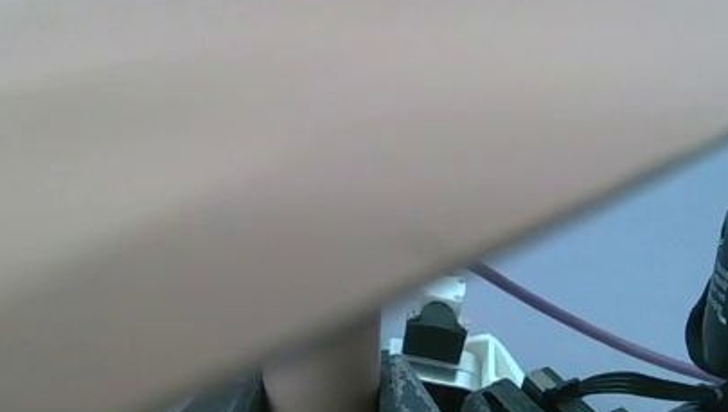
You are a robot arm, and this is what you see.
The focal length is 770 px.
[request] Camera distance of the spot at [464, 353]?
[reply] ~305 mm.
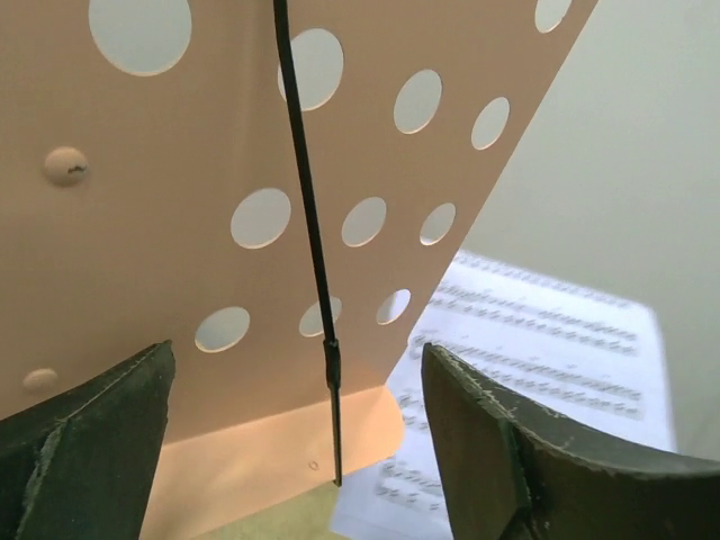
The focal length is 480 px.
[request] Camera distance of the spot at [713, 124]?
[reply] ~542 mm.
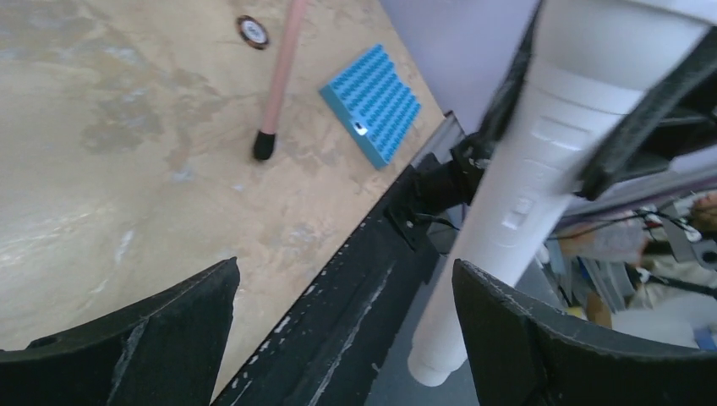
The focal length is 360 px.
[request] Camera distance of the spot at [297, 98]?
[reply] ~414 mm.
